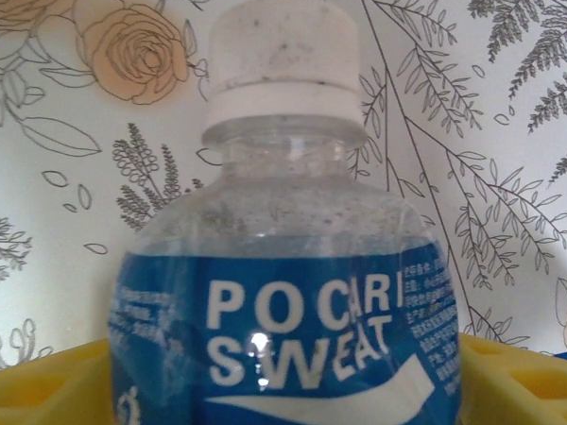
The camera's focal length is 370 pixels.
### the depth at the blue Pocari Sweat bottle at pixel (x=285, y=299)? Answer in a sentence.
The camera sees the blue Pocari Sweat bottle at pixel (x=285, y=299) at a depth of 6.0 cm.

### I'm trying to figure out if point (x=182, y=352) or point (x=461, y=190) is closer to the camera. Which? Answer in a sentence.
Comparing how far point (x=182, y=352) and point (x=461, y=190) are from the camera, the nearer is point (x=182, y=352).

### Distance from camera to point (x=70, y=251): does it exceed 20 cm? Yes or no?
No

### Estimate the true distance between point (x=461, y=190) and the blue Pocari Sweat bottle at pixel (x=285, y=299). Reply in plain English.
Straight-line distance, point (x=461, y=190) to the blue Pocari Sweat bottle at pixel (x=285, y=299): 8.0 cm.

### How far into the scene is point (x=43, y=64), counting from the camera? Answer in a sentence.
Point (x=43, y=64) appears at a camera distance of 9.7 cm.

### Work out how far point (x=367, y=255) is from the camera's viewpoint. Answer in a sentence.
In camera coordinates, point (x=367, y=255) has a depth of 6.6 cm.

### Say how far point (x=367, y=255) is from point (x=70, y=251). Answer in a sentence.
The distance of point (x=367, y=255) from point (x=70, y=251) is about 8.0 cm.

